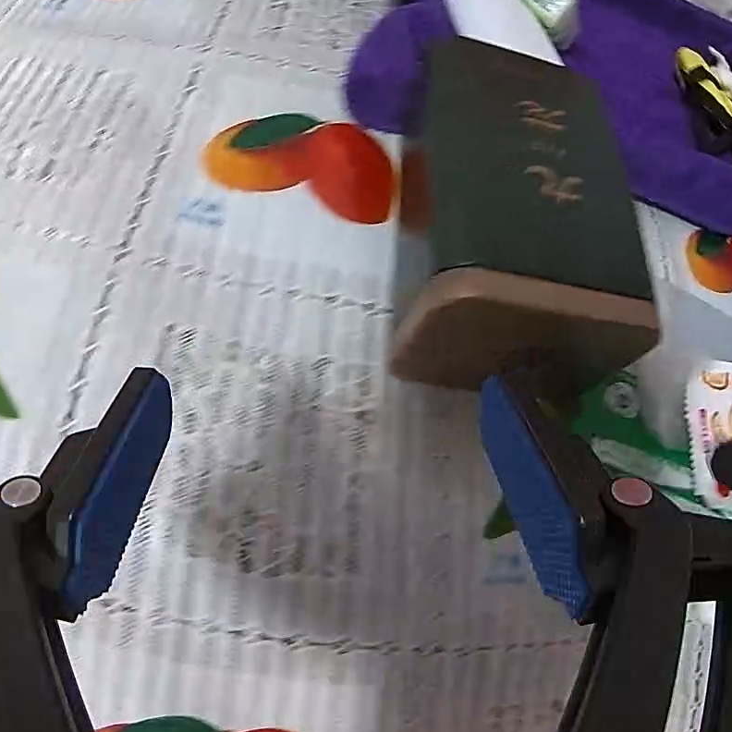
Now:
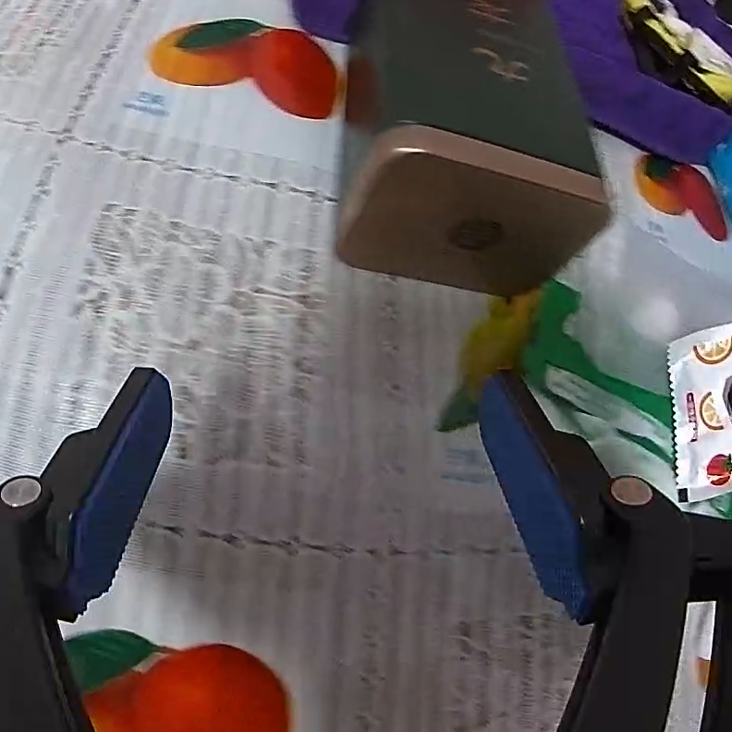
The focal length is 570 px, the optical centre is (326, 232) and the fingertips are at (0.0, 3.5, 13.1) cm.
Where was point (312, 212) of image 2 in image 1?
[369, 325]
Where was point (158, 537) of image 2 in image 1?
[223, 640]
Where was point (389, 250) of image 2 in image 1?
[443, 370]
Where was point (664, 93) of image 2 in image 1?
[717, 169]
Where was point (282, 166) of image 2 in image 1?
[339, 278]
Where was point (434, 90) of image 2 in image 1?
[488, 224]
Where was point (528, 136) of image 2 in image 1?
[581, 267]
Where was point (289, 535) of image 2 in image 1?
[341, 637]
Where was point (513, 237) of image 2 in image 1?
[565, 357]
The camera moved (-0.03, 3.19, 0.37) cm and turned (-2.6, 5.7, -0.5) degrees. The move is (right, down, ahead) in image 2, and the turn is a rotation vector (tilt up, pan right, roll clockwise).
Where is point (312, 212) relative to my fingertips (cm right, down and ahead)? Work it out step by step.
Match in image 1: (369, 325)
Lens distortion: small
Corrected for the turn = (369, 325) rotated by (2.6, -5.7, 0.5) degrees = (311, 299)
Parallax in y = 299 - 212 = 87 px
Pixels from centre = 299 - 232 = 67 px
Depth = (focal length · move down - pixels from centre · move ahead) / parallax = (570 · 3.19 - 67 · 0.37) / 87 = (1818.3 - 24.79) / 87 = 1793.51 / 87 = 20.6 cm
Right of the camera = (x - centre x) · depth / focal length = (312 - 326) · 20.6 / 570 = -0.5 cm
Down from the camera = (y - centre y) · depth / focal length = (212 - 232) · 20.6 / 570 = -0.7 cm
Offset = (right, down, depth) - fingertips = (-0.5, -0.7, 20.6) - (0.0, 3.5, 13.1) = (-0.5, -4.2, 7.5) cm
Between the fingers? no
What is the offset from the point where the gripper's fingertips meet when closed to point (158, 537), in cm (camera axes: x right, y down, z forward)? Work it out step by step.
Match in image 1: (223, 640)
Lens distortion: too large to triangulate
Depth by eye ≈ 13.2 cm
Right of the camera ≈ -4.5 cm
Down from the camera ≈ 8.2 cm
Offset = (right, down, depth) - fingertips = (-4.5, 8.2, 13.2) - (0.0, 3.5, 13.1) = (-4.5, 4.7, 0.1) cm
Between the fingers? no
